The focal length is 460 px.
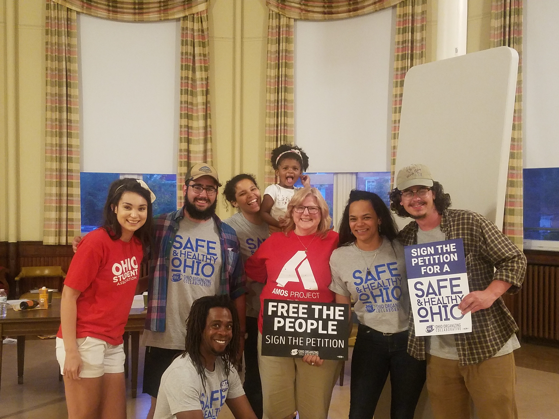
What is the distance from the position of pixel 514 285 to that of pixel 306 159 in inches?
74.0

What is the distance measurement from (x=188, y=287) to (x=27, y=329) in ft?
5.85

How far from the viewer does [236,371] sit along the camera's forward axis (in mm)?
2309

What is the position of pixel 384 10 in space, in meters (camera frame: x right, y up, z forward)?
(1.40, 2.67, 6.14)

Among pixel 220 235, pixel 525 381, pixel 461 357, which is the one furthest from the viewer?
pixel 525 381

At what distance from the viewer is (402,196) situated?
2223mm

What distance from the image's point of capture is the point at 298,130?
6.53m

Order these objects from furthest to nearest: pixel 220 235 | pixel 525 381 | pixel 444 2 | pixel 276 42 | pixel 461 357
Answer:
pixel 276 42 > pixel 525 381 > pixel 444 2 > pixel 220 235 > pixel 461 357

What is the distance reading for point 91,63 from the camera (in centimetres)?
643

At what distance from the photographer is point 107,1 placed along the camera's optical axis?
6352 millimetres

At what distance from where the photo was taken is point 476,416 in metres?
2.29

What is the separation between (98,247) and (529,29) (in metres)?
5.44

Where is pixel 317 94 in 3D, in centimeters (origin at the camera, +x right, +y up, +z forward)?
(53, 162, 647)

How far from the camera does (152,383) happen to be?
2438 millimetres

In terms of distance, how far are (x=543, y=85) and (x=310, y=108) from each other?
9.41 feet

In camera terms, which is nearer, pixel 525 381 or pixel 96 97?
pixel 525 381

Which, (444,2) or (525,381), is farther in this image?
(525,381)

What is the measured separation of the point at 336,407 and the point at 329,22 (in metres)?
5.06

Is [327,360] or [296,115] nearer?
[327,360]

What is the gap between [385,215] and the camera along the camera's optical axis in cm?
236

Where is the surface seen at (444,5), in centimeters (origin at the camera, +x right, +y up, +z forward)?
(120, 148, 332)

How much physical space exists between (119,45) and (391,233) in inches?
221

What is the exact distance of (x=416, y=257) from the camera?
7.02ft
